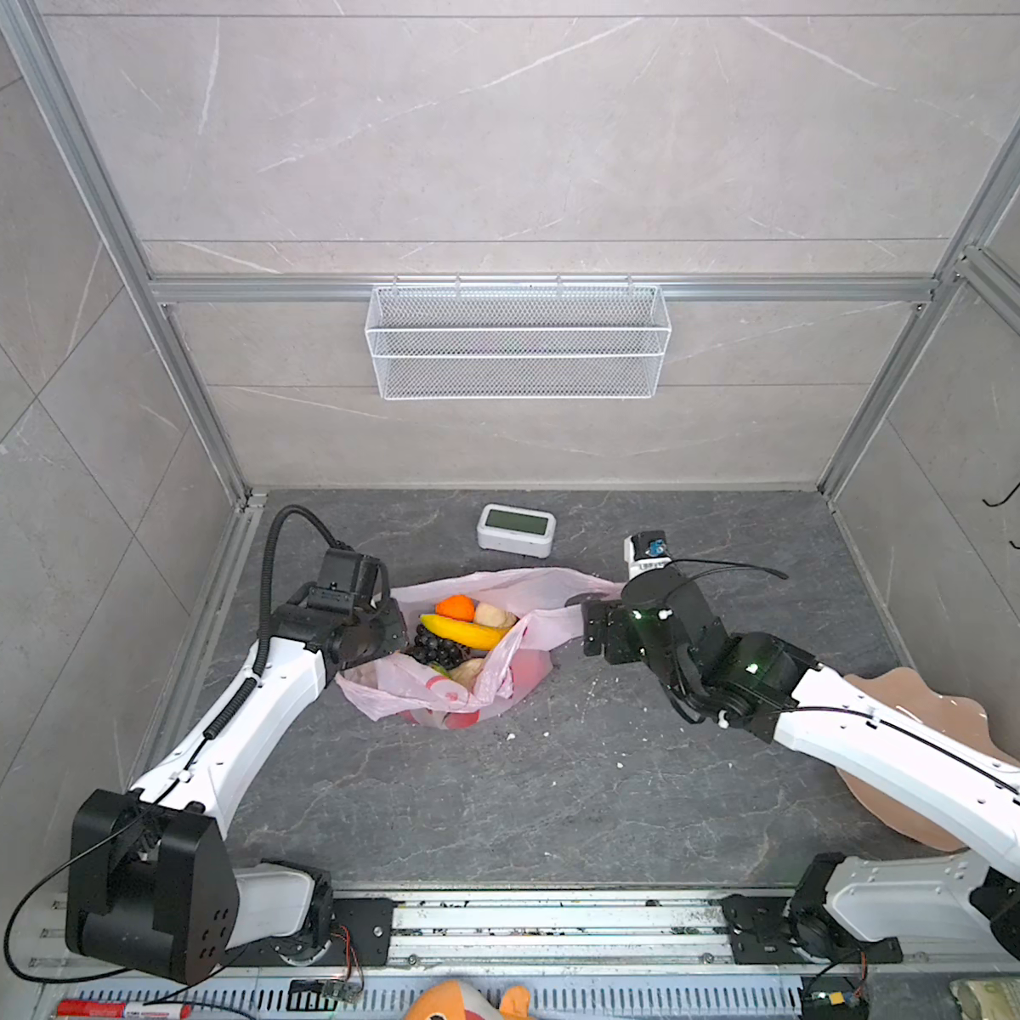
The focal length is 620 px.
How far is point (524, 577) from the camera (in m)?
0.89
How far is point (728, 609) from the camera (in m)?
1.06
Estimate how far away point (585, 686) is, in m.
0.97
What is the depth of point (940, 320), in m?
0.96
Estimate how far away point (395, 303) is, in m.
0.93
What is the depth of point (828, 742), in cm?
49.0
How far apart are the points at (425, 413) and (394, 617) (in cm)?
50.0
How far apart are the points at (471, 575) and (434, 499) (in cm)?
38.3
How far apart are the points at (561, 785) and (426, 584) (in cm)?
34.0
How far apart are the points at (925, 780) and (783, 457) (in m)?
0.87
